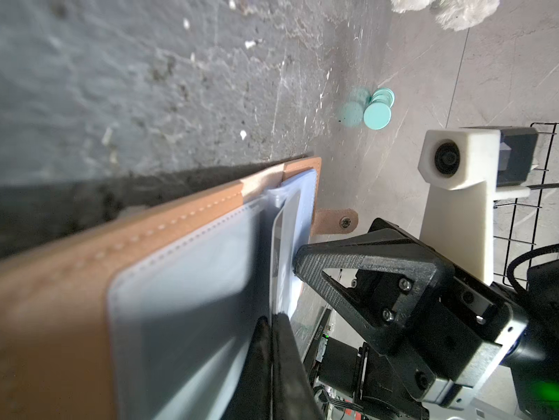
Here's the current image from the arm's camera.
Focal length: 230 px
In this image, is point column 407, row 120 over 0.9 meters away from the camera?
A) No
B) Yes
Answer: A) No
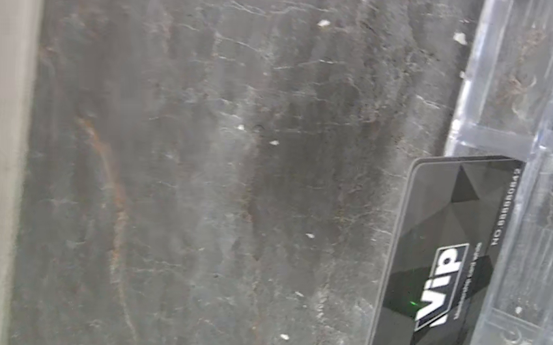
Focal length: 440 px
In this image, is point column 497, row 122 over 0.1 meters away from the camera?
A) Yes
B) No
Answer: A) Yes
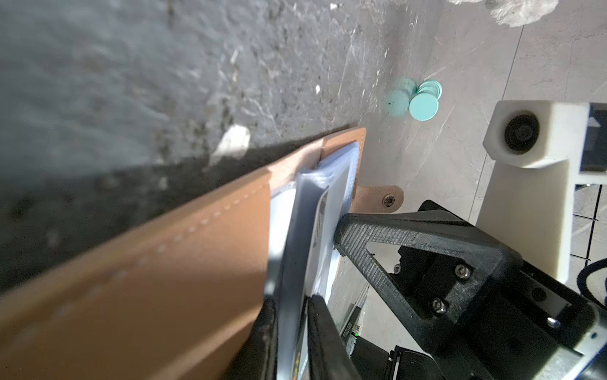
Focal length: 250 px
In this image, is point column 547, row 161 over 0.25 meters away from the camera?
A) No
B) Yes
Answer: A) No
